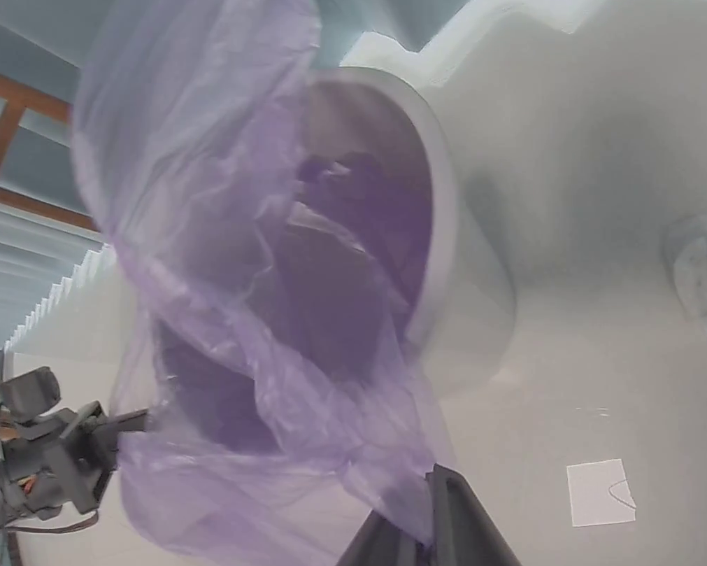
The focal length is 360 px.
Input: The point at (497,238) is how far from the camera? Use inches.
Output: The depth of the point at (497,238) is 14.2 inches.
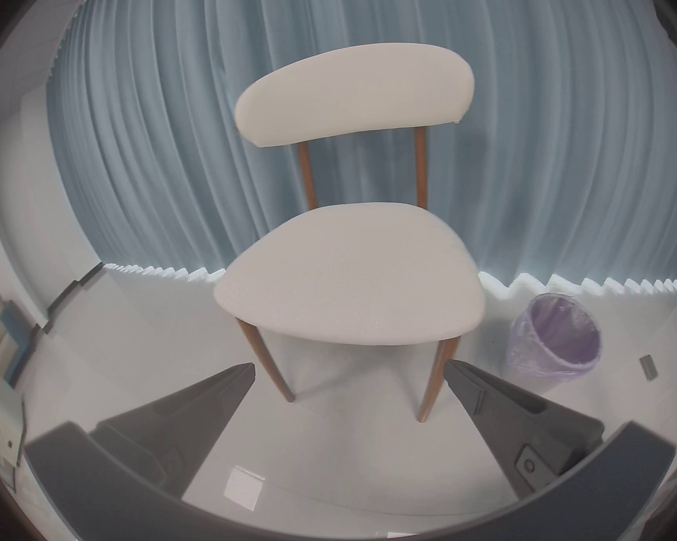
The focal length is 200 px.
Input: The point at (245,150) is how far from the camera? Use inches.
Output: The depth of the point at (245,150) is 22.6 inches.
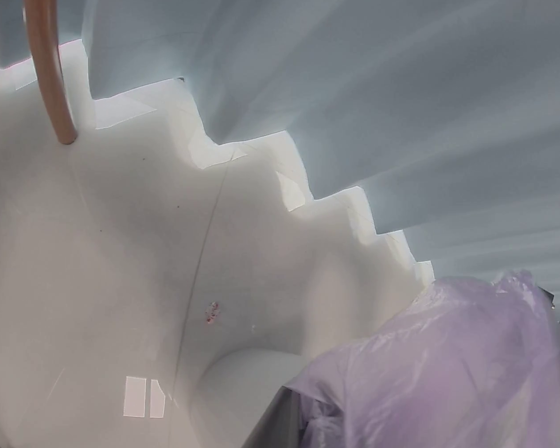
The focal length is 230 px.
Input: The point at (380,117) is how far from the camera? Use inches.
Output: The depth of the point at (380,117) is 11.5 inches.
